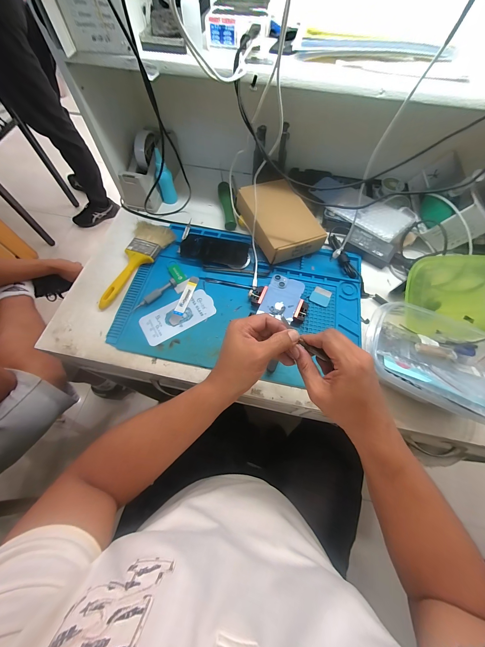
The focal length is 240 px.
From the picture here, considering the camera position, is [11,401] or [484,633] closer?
[484,633]

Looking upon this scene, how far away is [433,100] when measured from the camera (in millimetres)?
347

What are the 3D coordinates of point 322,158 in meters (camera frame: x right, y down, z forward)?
(0.205, -0.424, 0.611)

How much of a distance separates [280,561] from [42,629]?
0.716 feet

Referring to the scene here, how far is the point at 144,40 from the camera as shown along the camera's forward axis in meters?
0.366

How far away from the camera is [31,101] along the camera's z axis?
1006 millimetres

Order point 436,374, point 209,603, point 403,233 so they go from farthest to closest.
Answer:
point 403,233 → point 436,374 → point 209,603

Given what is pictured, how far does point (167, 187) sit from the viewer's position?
0.594 m

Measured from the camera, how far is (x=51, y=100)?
99.7 centimetres

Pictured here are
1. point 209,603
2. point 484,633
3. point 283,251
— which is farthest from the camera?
point 283,251

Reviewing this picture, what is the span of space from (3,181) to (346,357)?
1694mm

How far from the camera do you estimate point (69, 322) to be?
18.87 inches

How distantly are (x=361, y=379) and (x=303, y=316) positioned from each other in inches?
8.17

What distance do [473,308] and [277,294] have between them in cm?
40.2

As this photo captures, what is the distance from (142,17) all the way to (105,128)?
0.644 feet

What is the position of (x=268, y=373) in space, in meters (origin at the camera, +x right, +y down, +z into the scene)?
(0.047, 0.091, 0.433)

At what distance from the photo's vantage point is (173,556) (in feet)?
0.754

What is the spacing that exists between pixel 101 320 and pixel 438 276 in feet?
2.301

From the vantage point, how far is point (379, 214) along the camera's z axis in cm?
52.9

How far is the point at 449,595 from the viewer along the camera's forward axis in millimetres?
248

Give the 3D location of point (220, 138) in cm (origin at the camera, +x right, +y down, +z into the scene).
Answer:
(-5.6, -47.7, 61.6)

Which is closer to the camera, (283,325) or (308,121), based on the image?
(283,325)

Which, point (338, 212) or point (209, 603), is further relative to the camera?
point (338, 212)
